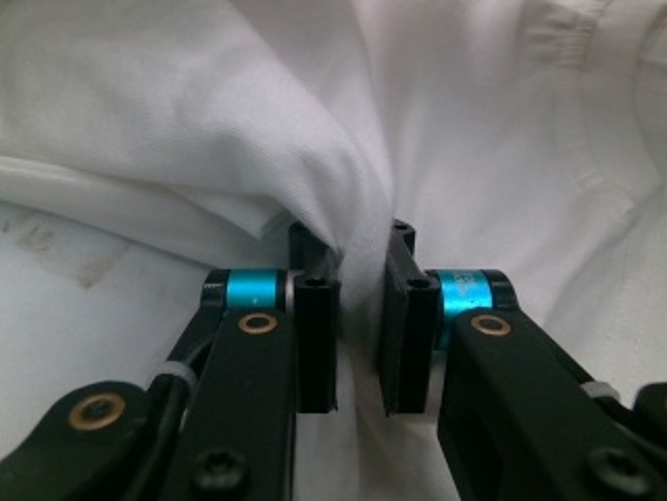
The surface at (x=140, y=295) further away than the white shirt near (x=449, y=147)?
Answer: no
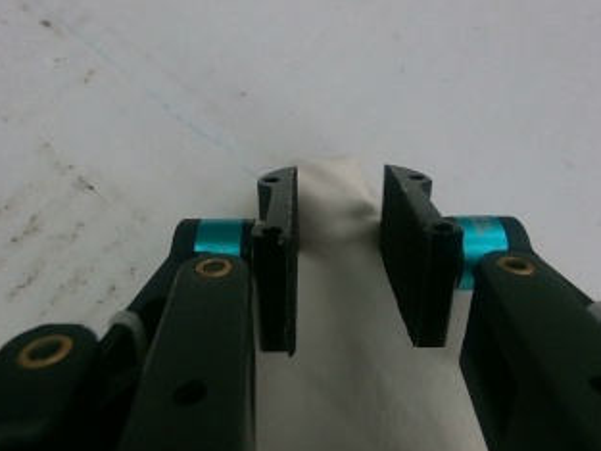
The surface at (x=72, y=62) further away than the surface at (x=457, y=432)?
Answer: yes
